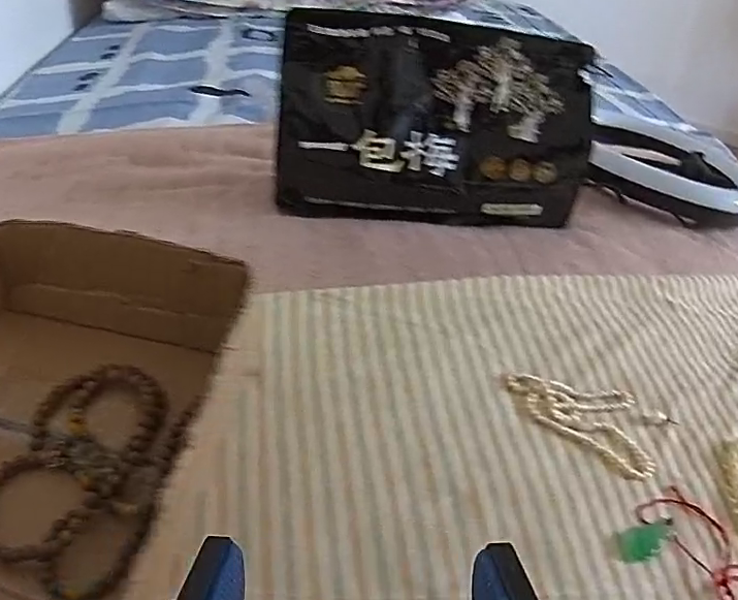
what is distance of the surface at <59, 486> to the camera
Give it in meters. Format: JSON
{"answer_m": 0.249}

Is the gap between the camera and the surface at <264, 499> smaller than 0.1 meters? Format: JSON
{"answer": false}

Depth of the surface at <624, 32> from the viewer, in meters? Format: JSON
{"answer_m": 1.648}

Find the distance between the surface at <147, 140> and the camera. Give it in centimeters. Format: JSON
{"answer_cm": 54.8}

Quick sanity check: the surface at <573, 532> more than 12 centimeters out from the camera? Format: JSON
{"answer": true}

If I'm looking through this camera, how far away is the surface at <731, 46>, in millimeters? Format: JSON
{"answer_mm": 1677}

